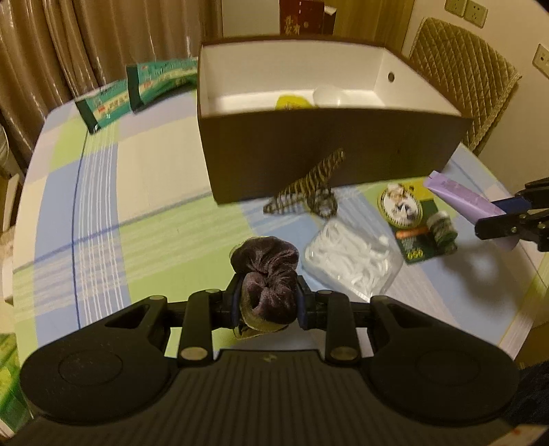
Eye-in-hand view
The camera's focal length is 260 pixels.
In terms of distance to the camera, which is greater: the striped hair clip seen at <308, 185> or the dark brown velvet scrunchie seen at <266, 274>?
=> The striped hair clip is deeper.
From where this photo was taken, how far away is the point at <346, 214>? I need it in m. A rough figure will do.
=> About 0.29 meters from the camera.
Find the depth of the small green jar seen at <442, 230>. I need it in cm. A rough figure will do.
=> Around 25 centimeters.
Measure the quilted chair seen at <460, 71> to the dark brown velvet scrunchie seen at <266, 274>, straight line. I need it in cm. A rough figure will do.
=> Around 94 centimeters, point to point.
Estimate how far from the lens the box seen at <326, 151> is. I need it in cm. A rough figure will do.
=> Roughly 25 centimeters from the viewpoint.
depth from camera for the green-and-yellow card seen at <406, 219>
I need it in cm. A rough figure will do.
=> Estimated at 28 centimeters.
